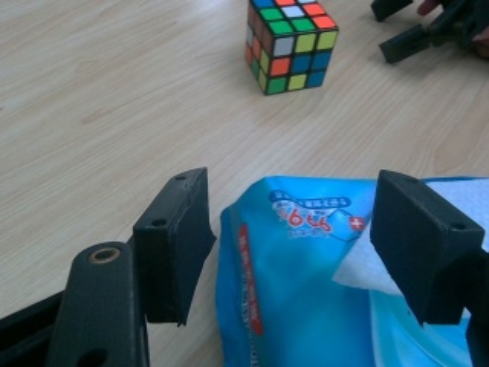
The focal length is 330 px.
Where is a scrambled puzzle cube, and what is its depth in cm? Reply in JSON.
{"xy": [291, 37], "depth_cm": 24.5}
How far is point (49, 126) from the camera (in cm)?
24.7
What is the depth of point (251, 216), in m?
0.154
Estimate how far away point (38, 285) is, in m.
0.184
